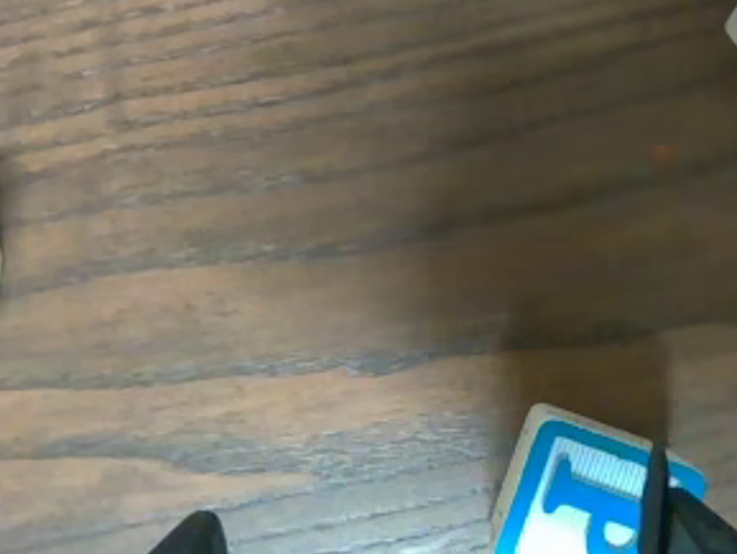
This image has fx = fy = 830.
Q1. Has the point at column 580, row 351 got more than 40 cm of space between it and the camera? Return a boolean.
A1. false

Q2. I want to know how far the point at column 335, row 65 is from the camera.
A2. The point at column 335, row 65 sits about 18.3 cm away.

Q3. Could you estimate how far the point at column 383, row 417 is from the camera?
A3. Approximately 17.5 cm.

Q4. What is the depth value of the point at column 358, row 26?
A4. The camera is 18.3 cm from the point at column 358, row 26.

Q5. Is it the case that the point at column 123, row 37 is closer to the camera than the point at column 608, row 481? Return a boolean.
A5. false

